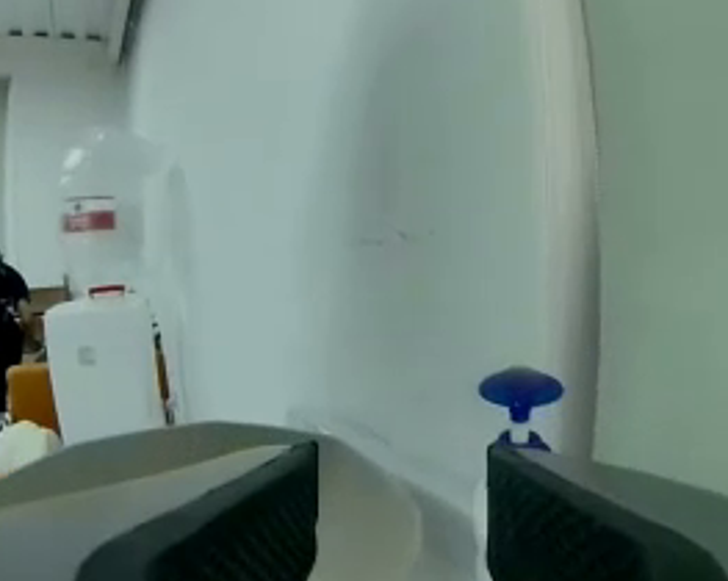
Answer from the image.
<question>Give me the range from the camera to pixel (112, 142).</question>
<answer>Around 1.11 m</answer>
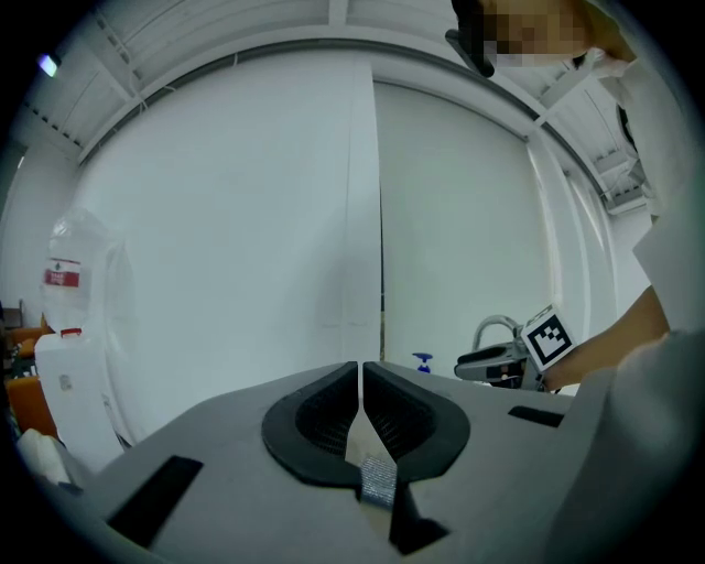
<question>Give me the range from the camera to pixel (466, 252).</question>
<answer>Around 0.57 m</answer>
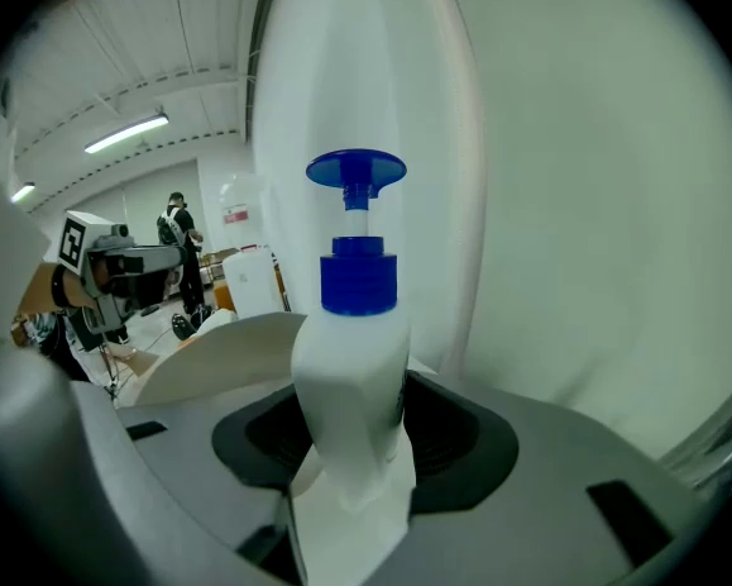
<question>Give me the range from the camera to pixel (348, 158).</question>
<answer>Around 0.06 m</answer>
